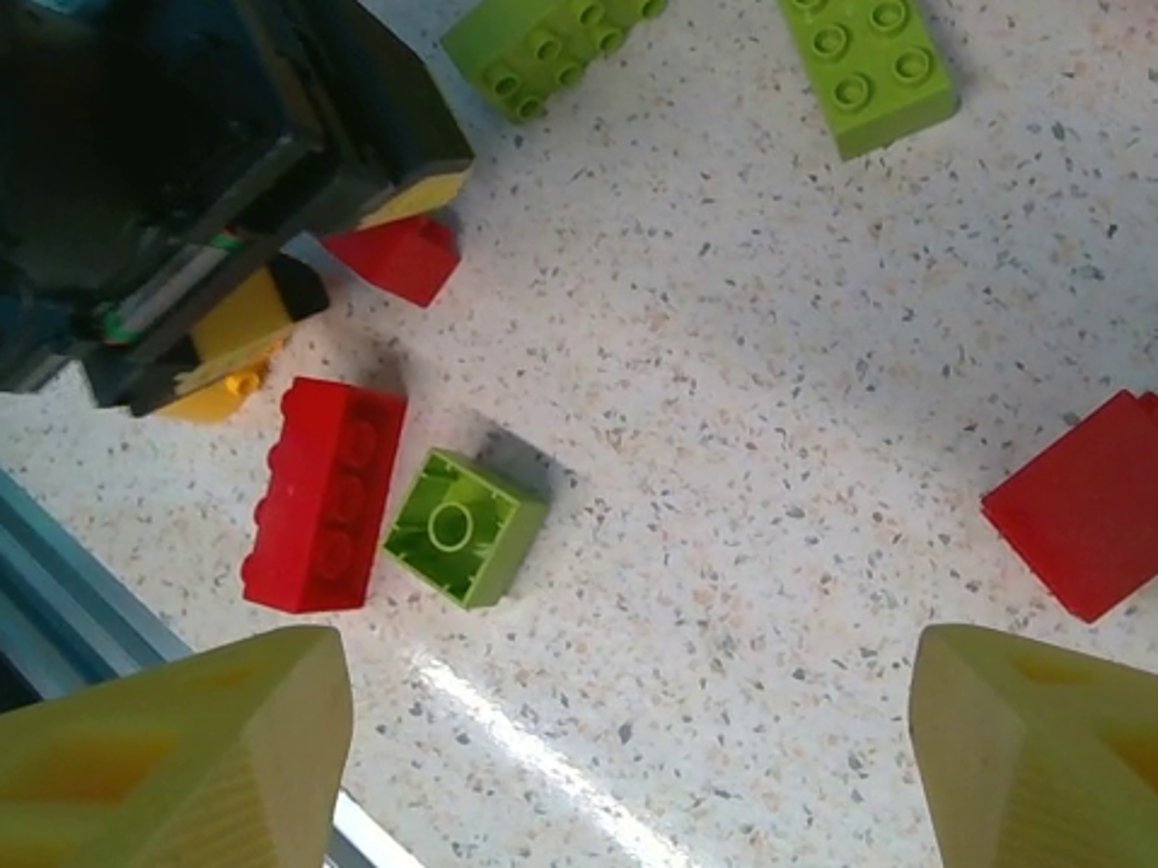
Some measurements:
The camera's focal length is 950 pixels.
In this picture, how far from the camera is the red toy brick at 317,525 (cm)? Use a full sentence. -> The image puts the red toy brick at 317,525 at a depth of 25.7 cm.
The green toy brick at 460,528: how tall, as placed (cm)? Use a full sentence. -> As it sits, the green toy brick at 460,528 is 2.4 cm tall.
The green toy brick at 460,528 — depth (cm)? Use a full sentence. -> The camera depth at the green toy brick at 460,528 is 26.1 cm.
